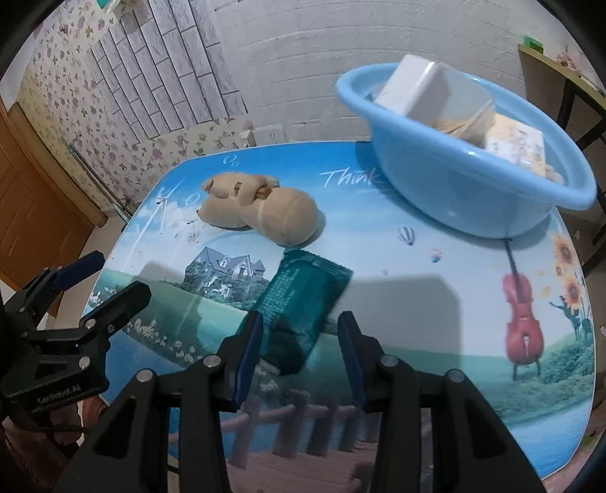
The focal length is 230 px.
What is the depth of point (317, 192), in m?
0.205
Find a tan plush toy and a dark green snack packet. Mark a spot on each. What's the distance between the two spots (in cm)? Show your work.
Tan plush toy: pixel (241, 199), depth ~ 15.4 cm
Dark green snack packet: pixel (295, 305), depth ~ 13.7 cm
Offset in the image plane ~ 7.9 cm
Depth offset = 15.4 - 13.7 = 1.7 cm
Straight-line distance = sqrt(offset in the image plane**2 + depth offset**2) = sqrt(7.9**2 + 1.7**2) = 8.1 cm
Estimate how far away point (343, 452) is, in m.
0.090
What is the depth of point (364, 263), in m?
0.155
